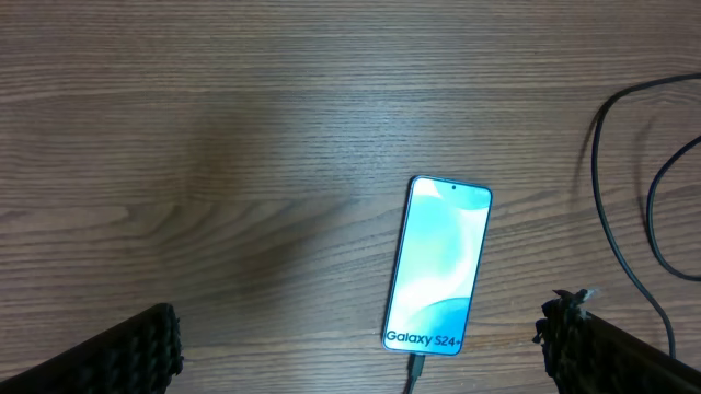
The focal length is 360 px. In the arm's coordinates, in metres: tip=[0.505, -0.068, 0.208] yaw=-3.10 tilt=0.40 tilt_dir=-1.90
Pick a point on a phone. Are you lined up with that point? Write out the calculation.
Phone: pixel (449, 204)
Where the gripper would land: (312, 217)
Gap right in the image ≈ 0.119 m
Gap up in the image ≈ 0.012 m
Image right, in the arm's axes = (cos(yaw), sin(yaw)) = (cos(-3.10), sin(-3.10)) = (-0.999, -0.042)
Image up, in the arm's axes = (-sin(yaw), cos(yaw)) = (0.042, -0.999)
Move = gap right × image right + gap up × image up = 0.119 × (-0.999, -0.042) + 0.012 × (0.042, -0.999) = (-0.118, -0.017) m
New position = tip + move = (0.505, -0.068) + (-0.118, -0.017) = (0.387, -0.085) m
Length of the move = √((-0.118)² + (-0.017)²) = 0.119 m
Lined up (within 0.02 m)? 0.119 ≥ 0.02, so no
